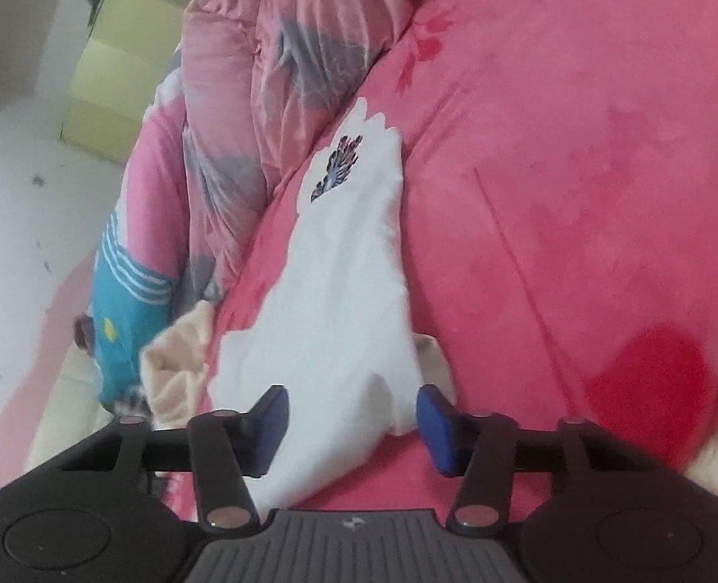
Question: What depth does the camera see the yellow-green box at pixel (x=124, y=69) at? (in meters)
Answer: about 1.840 m

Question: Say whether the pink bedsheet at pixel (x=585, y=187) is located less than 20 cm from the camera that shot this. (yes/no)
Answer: yes

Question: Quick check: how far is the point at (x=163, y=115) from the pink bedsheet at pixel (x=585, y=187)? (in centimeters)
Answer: about 85.8 cm

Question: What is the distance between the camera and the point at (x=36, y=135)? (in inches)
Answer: about 77.1 in

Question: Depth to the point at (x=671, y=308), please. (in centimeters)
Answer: about 10.6 cm

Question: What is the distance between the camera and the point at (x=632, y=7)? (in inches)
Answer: about 5.9 in

